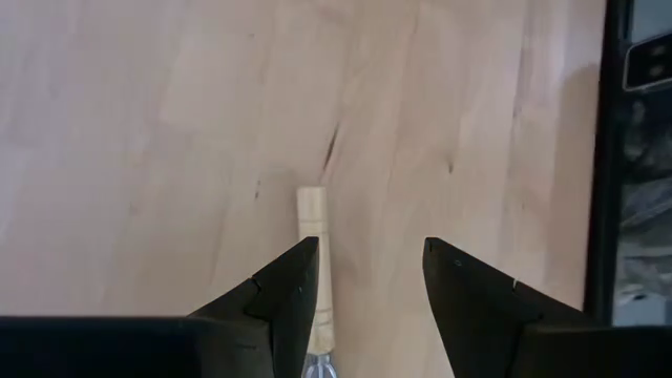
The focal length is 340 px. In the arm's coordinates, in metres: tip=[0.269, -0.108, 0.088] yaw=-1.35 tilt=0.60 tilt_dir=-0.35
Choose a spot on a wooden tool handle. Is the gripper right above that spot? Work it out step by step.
Wooden tool handle: pixel (311, 194)
Going straight down, the gripper lands at: (301, 247)
Error right in the picture ≈ 0.005 m
Error up in the picture ≈ 0.030 m
Picture right, in the arm's axes = (cos(yaw), sin(yaw)) = (cos(-1.35), sin(-1.35)) = (0.219, -0.976)
Picture up, in the arm's axes = (-sin(yaw), cos(yaw)) = (0.976, 0.219)
Move = error right × picture right + error up × picture up = 0.005 × (0.219, -0.976) + 0.030 × (0.976, 0.219) = (0.030, 0.002) m
Target = tip + move = (0.269, -0.108) + (0.030, 0.002) = (0.299, -0.106) m
Distance to move = √(0.030² + 0.002²) = 0.030 m
Lined up (within 0.02 m)? 0.030 ≥ 0.02, so no
